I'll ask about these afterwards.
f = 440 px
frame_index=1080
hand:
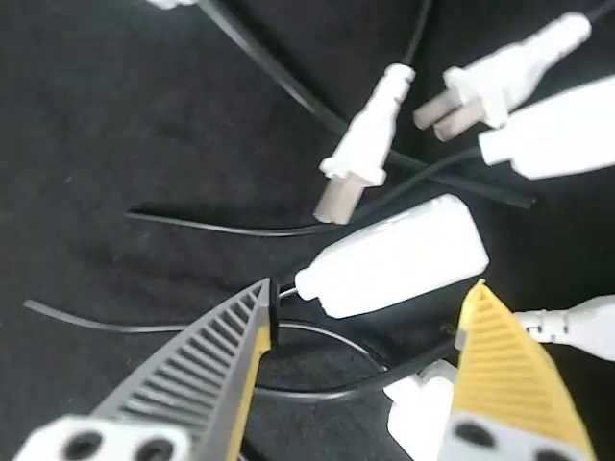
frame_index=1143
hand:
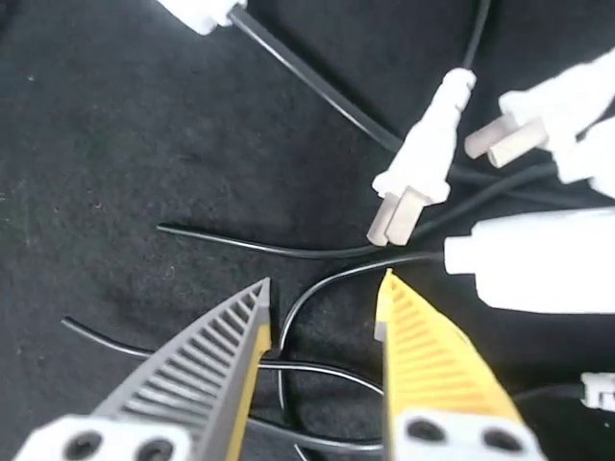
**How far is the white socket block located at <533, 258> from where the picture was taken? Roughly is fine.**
From where the picture was taken, the white socket block located at <533, 258> is about 0.11 m away.

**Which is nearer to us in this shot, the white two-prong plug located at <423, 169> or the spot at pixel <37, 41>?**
From the camera's viewpoint, the closer of the white two-prong plug located at <423, 169> and the spot at pixel <37, 41> is the white two-prong plug located at <423, 169>.

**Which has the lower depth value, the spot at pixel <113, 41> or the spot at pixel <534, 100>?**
Of the spot at pixel <113, 41> and the spot at pixel <534, 100>, the one in front from the camera's view is the spot at pixel <534, 100>.

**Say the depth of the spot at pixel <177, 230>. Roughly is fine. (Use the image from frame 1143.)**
The distance between the camera and the spot at pixel <177, 230> comes out to 0.16 m.

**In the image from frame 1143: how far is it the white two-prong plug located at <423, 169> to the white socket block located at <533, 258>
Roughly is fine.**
Measured in 3D, the distance from the white two-prong plug located at <423, 169> to the white socket block located at <533, 258> is 0.03 m.

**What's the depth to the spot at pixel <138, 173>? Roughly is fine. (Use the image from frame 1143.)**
The distance from the camera to the spot at pixel <138, 173> is 0.16 m.

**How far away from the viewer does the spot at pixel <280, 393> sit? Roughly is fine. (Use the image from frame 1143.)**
The camera sees the spot at pixel <280, 393> at a depth of 0.15 m.

